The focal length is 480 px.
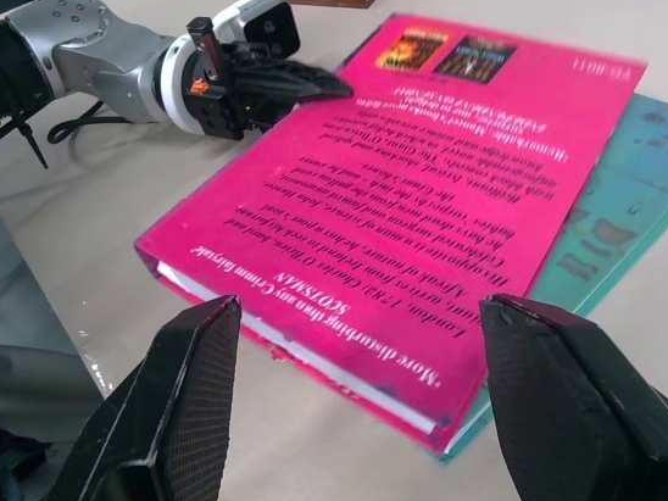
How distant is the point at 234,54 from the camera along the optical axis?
29.5cm

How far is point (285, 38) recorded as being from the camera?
34.7 cm

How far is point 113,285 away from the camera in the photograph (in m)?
0.289

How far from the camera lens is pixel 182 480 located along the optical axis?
2.46 inches

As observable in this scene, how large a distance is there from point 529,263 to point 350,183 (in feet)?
0.285

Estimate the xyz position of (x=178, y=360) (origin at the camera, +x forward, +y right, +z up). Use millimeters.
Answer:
(70, -23, -16)

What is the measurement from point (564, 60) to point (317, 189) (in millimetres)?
166

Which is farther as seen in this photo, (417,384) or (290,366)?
(290,366)

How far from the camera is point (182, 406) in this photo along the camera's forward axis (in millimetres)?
64

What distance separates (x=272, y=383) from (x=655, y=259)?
193 millimetres

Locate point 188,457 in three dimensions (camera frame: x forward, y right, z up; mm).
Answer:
(65, -20, -29)

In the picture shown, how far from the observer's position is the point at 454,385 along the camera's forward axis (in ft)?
0.508

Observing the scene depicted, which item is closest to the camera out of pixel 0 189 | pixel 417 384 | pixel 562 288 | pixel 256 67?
pixel 417 384

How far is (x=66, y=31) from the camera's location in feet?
1.059

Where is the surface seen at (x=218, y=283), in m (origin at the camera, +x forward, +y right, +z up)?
(0.195, -0.047, -0.013)

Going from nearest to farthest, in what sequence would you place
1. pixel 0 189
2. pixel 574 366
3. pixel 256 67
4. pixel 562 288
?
pixel 574 366 → pixel 562 288 → pixel 256 67 → pixel 0 189

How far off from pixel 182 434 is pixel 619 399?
58 millimetres

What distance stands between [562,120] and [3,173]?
421 millimetres

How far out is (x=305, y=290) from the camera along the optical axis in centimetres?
18.8

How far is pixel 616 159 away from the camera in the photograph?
24.9 centimetres

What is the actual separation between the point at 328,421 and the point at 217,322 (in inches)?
5.64

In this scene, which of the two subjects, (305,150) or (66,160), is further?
(66,160)
